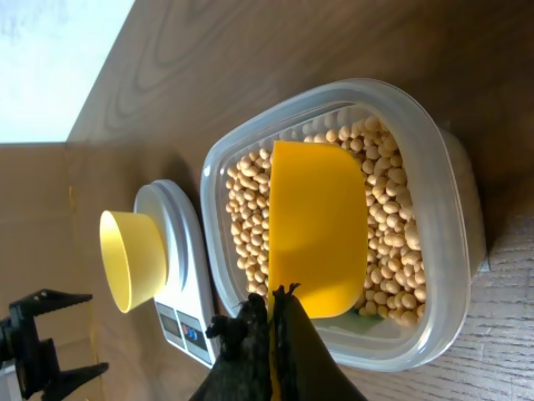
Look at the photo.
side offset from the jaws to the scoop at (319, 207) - right by 0.019 metres
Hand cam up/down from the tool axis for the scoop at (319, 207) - up
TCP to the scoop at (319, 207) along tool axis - 0.034 metres
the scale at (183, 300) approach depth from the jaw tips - 0.263 metres
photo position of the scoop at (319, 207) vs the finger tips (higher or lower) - higher
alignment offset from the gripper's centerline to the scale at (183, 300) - left by 0.092 metres / down by 0.213 metres
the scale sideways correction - left by 0.092 metres
